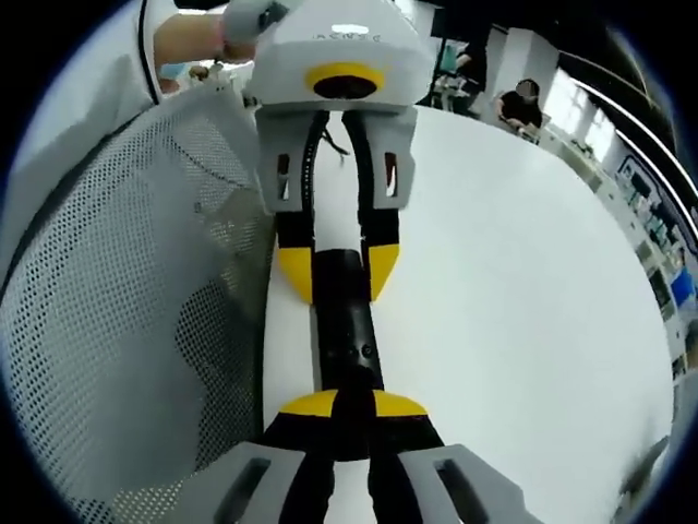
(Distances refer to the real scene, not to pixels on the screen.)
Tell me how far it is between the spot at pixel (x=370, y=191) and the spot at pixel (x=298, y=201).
5cm
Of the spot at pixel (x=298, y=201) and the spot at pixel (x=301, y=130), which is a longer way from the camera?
the spot at pixel (x=298, y=201)
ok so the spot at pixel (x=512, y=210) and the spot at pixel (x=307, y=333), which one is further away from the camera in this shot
the spot at pixel (x=512, y=210)
